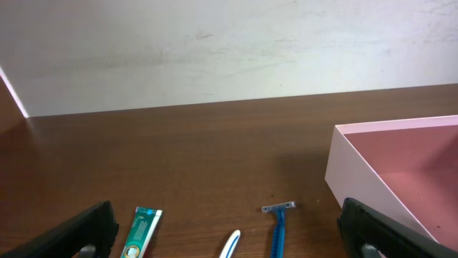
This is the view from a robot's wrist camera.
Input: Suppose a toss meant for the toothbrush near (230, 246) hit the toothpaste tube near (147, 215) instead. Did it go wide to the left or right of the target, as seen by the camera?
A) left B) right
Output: A)
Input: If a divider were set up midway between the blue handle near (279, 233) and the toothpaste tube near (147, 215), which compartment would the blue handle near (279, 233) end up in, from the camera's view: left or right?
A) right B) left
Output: A)
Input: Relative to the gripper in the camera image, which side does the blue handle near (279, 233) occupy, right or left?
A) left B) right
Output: B)
